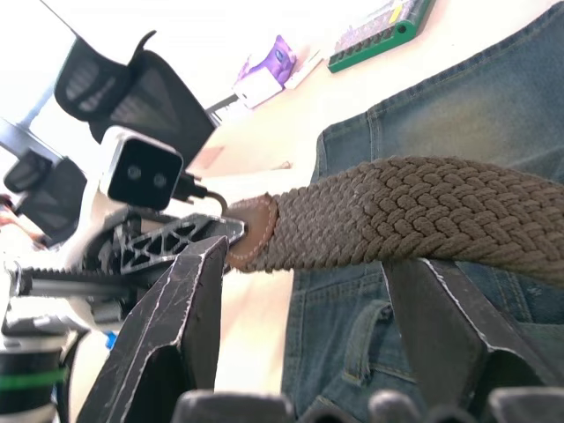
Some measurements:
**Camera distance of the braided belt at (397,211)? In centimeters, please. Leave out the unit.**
8.9

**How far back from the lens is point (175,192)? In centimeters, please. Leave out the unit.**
23.4

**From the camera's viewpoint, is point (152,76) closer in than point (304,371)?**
nope

